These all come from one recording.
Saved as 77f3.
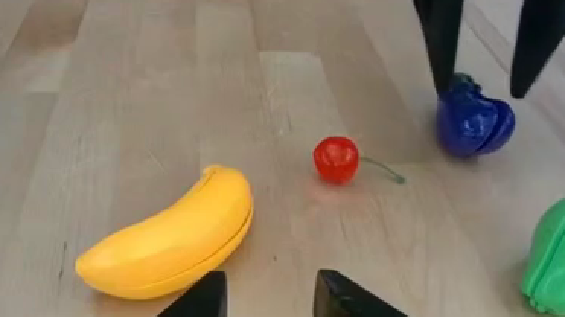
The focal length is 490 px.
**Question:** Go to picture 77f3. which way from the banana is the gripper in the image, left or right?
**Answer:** right

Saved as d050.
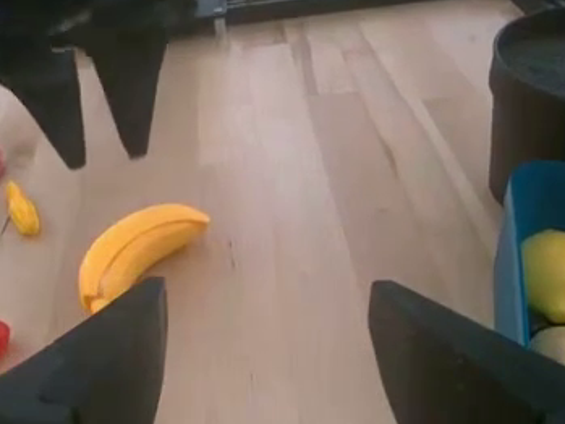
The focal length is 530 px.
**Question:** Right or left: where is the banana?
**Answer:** left

